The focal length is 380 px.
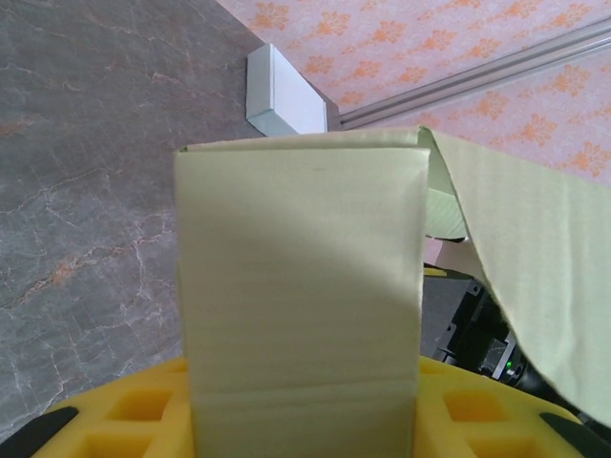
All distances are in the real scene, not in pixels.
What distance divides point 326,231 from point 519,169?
0.04 meters

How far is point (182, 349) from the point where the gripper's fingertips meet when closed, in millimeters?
268

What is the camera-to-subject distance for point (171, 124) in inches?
14.48

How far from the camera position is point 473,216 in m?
0.06

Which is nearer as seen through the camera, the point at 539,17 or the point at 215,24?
the point at 215,24

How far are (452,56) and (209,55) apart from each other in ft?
1.47

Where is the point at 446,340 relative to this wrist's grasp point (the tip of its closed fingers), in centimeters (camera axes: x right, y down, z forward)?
(7.5, 2.3, 10.2)

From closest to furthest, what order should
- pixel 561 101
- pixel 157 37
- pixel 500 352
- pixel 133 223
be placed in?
pixel 500 352 < pixel 133 223 < pixel 157 37 < pixel 561 101

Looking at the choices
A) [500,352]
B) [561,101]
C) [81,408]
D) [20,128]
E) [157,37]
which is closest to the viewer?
[81,408]

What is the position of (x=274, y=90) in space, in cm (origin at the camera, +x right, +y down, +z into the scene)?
(-3.3, -17.7, 47.5)

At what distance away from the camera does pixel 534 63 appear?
65.0 cm

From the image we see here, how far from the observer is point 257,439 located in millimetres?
66

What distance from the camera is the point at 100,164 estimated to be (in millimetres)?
294

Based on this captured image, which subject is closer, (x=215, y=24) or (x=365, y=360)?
(x=365, y=360)

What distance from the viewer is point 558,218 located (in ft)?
0.21

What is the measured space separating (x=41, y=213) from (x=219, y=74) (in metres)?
0.28

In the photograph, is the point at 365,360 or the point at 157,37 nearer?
the point at 365,360

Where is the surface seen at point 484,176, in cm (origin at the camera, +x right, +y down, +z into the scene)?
(3.2, -0.9, 6.6)

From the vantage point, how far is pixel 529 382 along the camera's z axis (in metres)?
0.24

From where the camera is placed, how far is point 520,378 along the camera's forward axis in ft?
0.79

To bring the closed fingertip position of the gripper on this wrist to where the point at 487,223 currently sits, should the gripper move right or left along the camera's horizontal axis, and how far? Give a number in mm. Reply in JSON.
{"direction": "right", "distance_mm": 30}

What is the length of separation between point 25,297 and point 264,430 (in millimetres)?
236

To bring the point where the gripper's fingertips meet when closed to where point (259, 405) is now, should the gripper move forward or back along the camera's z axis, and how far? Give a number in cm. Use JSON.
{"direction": "back", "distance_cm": 2.9}

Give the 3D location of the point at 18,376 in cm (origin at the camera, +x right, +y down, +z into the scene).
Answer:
(-16.9, 8.8, 22.3)

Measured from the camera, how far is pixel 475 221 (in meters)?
0.06

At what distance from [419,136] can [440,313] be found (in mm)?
148

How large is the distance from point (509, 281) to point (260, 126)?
1.531 ft
